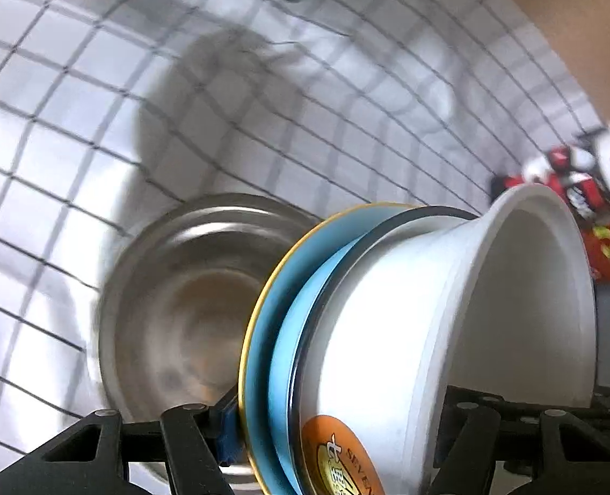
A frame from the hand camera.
- 3D dist the white checked tablecloth at (6, 152) to the steel bowl at (178, 323): 6.4 inches
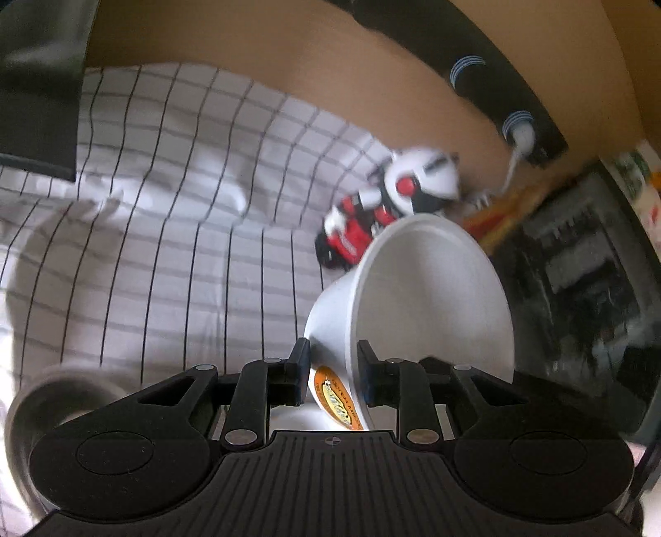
- 3D dist the white bowl at (429, 298) to the dark rack at (578, 289): 15.4 inches
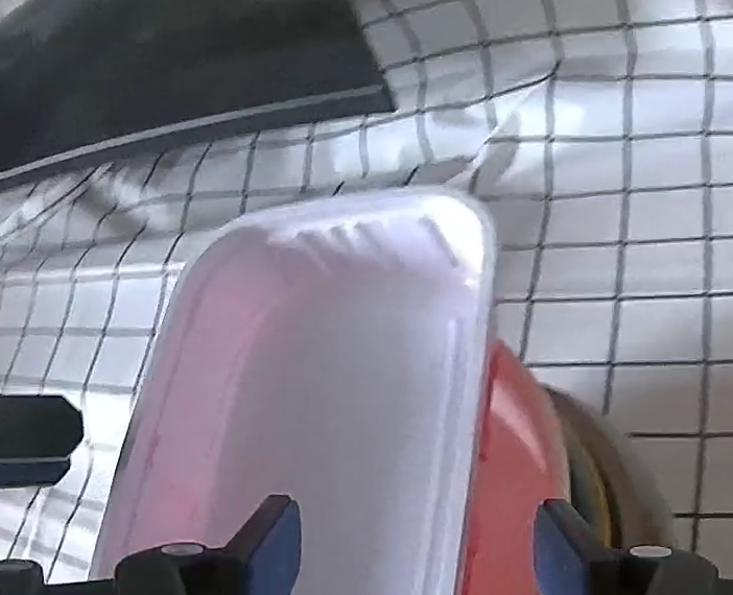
- 3D dist pixel (388, 7) to pixel (373, 149): 3.7 inches
